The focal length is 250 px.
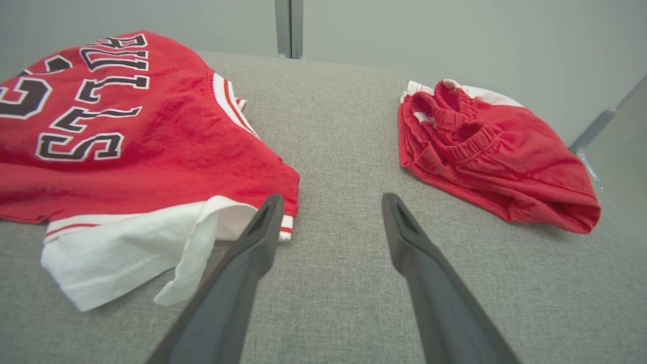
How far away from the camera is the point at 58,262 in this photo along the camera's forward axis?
13.8 centimetres

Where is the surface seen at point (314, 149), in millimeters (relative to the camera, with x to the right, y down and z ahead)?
(-8, -31, 246)

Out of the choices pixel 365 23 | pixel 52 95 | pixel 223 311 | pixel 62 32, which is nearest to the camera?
pixel 223 311

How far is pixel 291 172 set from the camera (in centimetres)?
19.6

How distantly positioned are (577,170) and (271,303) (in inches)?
10.28

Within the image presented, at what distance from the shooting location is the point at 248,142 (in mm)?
202

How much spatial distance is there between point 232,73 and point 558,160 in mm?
374

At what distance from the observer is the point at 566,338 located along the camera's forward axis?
0.16m

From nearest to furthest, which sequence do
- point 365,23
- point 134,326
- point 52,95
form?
point 134,326 → point 52,95 → point 365,23

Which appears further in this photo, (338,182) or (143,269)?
(338,182)

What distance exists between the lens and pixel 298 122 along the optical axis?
0.27 metres

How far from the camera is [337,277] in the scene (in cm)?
17.2

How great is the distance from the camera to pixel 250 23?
26.54 inches

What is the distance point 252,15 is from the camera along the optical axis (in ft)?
2.17

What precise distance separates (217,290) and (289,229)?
0.11m

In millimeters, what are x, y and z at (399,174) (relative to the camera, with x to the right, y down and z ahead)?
(72, -6, 235)

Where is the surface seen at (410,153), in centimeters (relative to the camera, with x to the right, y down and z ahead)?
(8.6, -2.7, 24.5)

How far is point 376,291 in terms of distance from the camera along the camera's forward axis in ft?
0.55

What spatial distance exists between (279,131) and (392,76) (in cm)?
22.8

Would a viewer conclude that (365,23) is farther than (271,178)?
Yes

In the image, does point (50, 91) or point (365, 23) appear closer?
point (50, 91)

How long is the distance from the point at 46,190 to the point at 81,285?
0.09 m

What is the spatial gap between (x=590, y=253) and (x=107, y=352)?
365 millimetres
